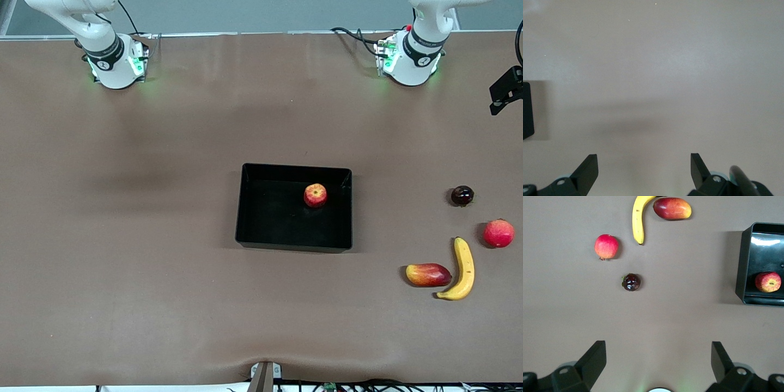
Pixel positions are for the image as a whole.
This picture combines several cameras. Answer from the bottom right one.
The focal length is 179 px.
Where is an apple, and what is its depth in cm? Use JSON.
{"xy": [767, 282], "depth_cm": 55.4}
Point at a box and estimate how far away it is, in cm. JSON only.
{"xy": [742, 262], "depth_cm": 57.3}
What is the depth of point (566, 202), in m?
0.61
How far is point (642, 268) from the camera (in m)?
0.64
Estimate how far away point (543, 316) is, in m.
0.68
